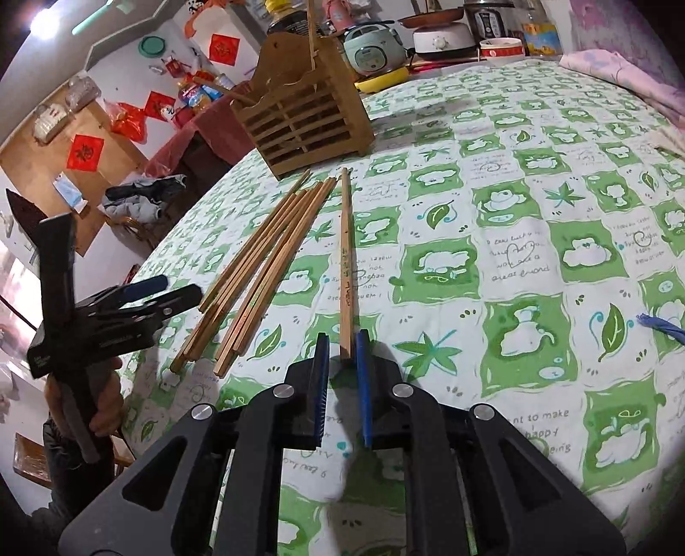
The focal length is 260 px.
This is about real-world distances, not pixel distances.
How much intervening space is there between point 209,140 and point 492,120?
1.804 metres

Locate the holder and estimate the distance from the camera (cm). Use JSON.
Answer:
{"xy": [300, 116], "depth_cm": 27.0}

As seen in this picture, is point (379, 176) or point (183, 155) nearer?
point (379, 176)

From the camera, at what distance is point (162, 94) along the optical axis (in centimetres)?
181.3

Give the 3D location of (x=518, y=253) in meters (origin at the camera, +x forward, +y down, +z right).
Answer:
(0.117, -0.010, 0.092)

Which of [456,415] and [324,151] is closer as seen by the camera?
[456,415]

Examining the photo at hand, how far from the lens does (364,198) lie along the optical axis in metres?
0.216

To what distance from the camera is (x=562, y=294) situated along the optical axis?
9.1cm

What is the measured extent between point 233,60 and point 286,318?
282.1 centimetres

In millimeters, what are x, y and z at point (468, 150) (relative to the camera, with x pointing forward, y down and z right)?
(199, -111, 112)

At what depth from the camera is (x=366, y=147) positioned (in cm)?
29.2

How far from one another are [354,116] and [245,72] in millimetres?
2577

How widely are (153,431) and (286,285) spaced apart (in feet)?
0.533

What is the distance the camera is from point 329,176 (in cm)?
28.1

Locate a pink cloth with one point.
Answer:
(621, 73)

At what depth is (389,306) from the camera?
134 millimetres

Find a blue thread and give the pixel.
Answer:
[659, 327]

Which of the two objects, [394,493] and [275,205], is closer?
[394,493]

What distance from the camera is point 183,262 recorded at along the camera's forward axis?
0.317 m

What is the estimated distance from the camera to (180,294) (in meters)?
0.177

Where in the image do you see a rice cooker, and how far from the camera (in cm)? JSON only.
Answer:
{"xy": [373, 47], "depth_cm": 67.0}
